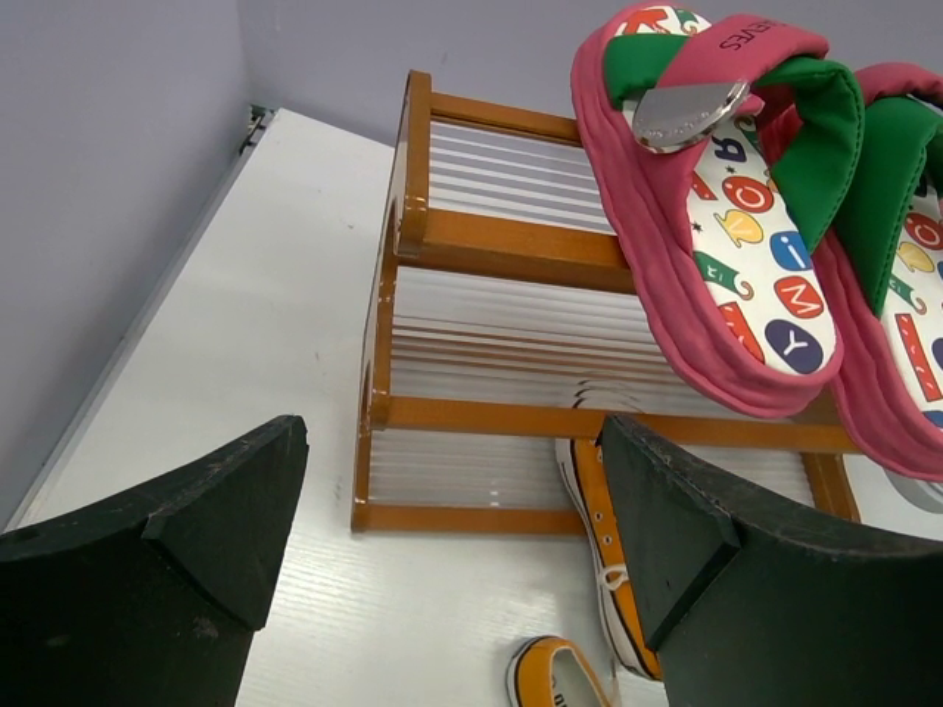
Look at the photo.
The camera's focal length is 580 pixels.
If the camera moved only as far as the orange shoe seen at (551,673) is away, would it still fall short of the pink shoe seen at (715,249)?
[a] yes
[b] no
[b] no
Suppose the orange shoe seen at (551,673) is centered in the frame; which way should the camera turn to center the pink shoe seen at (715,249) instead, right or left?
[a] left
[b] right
[b] right
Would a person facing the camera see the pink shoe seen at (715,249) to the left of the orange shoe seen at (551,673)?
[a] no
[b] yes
[b] yes
